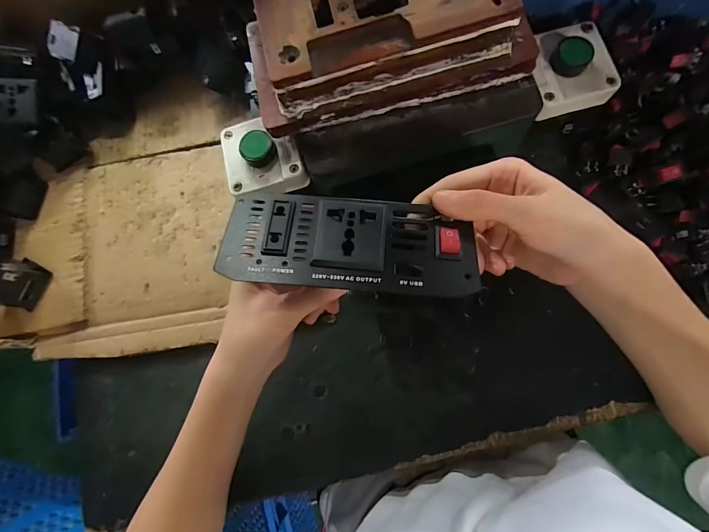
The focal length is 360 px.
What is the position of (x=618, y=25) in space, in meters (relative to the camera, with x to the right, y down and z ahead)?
(0.237, -0.216, 0.325)

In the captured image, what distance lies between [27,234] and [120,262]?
0.110m

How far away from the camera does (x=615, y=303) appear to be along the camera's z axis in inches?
9.21

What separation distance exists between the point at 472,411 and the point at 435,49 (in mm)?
280

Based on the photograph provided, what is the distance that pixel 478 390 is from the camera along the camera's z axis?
30.4cm

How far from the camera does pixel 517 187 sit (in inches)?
8.59

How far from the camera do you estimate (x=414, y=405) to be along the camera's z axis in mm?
305

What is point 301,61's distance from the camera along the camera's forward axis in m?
0.256

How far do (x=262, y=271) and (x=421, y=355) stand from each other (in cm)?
17.1

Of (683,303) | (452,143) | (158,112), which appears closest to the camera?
(683,303)

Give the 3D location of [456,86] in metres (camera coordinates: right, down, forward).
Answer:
(0.079, -0.140, 0.282)

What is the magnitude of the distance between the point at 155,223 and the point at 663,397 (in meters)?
0.458

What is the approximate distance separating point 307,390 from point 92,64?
1.255 feet

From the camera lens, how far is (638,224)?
311 mm

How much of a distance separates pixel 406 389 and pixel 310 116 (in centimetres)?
23.8

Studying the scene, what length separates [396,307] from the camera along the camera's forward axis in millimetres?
318

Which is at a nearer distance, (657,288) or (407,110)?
(657,288)

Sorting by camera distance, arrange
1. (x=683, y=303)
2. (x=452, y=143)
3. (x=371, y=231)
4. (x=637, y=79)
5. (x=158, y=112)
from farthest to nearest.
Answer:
(x=158, y=112) → (x=637, y=79) → (x=452, y=143) → (x=683, y=303) → (x=371, y=231)

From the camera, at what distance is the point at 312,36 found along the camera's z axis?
25.6cm

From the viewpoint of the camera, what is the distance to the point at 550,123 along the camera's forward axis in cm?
34.3

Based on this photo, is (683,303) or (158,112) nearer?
(683,303)

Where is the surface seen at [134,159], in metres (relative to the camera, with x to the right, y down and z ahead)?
(-0.232, -0.113, 0.381)
